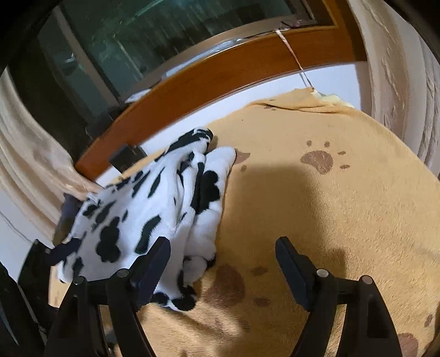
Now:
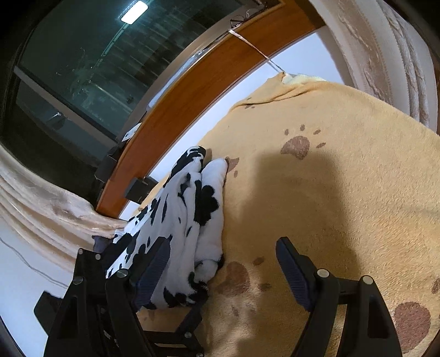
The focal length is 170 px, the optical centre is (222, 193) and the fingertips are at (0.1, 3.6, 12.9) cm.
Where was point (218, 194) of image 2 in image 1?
[221, 183]
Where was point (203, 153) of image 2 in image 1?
[210, 137]
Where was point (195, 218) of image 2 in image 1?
[192, 204]
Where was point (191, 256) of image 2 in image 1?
[181, 248]
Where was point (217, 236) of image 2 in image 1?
[213, 230]
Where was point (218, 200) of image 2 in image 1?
[220, 190]
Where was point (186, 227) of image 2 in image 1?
[180, 212]
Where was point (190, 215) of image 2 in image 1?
[187, 199]
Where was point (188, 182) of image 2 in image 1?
[189, 162]
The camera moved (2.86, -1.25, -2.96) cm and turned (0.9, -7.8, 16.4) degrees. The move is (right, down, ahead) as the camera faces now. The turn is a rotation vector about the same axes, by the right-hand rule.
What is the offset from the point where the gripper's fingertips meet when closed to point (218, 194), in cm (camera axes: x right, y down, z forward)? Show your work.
Same point in image 1: (221, 183)
Lens distortion: small
With the camera's turn undone = (221, 183) rotated by (-0.9, 7.8, -16.4) degrees = (242, 183)
Disparity in x = 242 - 218 = 24 px
Pixels from centre = 242 - 222 = 20 px
Depth = (focal length * move right - pixels from centre * move ahead) / disparity = (170 * 2.86 - 20 * (-2.96)) / 24 = (486.2 - (-59.2)) / 24 = 545.4 / 24 = 22.7 cm
Right of the camera = (x - centre x) * depth / focal length = (218 - 222) * 22.7 / 170 = -0.5 cm
Down from the camera = (y - centre y) * depth / focal length = (194 - 193) * 22.7 / 170 = 0.1 cm
From the fingertips = (right, down, depth) - fingertips = (-0.5, 0.1, 22.7) - (0.1, 3.6, 12.9) = (-0.6, -3.5, 9.8) cm
Would closing now pinch that exact spot? no
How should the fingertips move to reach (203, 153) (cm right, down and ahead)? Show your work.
Same point in image 1: (210, 137)
Lens distortion: small
With the camera's turn undone = (210, 137) rotated by (-0.9, 7.8, -16.4) degrees = (218, 143)
Disparity in x = 218 - 203 = 15 px
Pixels from centre = 218 - 222 = -4 px
Depth = (focal length * move right - pixels from centre * move ahead) / disparity = (170 * 2.86 - (-4) * (-2.96)) / 15 = (486.2 - 11.84) / 15 = 474.36 / 15 = 31.6 cm
Right of the camera ≈ -3.6 cm
Down from the camera ≈ -7.6 cm
From the fingertips = (right, down, depth) - fingertips = (-3.6, -7.6, 31.6) - (0.1, 3.6, 12.9) = (-3.7, -11.2, 18.7) cm
Would closing now pinch that exact spot? no
